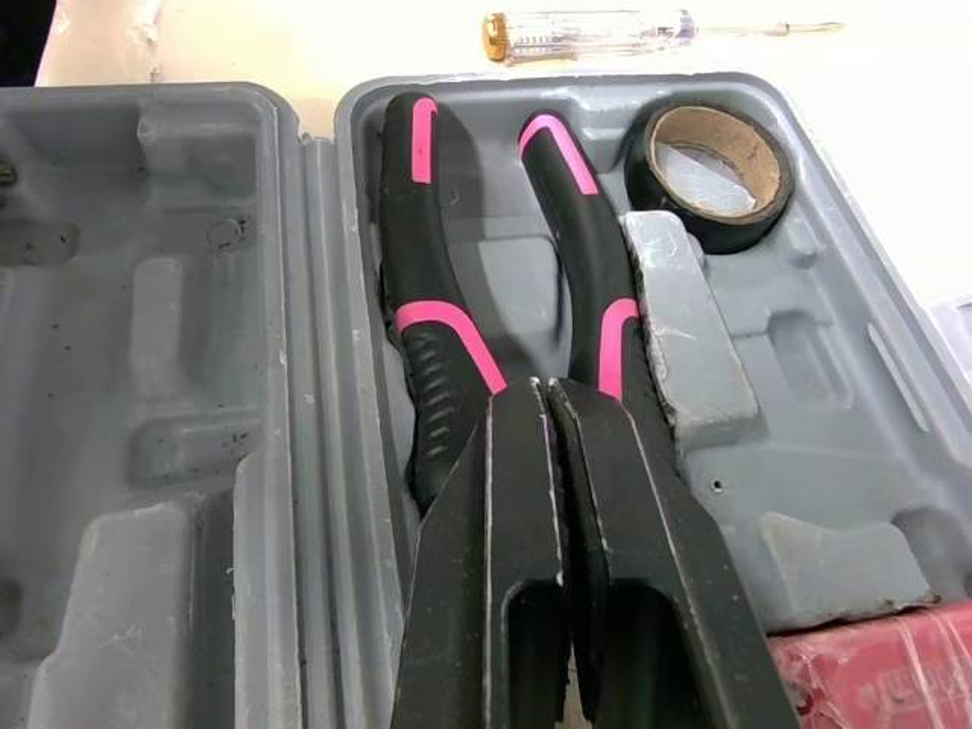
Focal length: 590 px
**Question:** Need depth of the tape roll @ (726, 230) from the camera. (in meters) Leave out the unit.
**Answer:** 0.135

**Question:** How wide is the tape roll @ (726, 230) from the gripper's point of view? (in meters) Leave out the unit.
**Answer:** 0.038

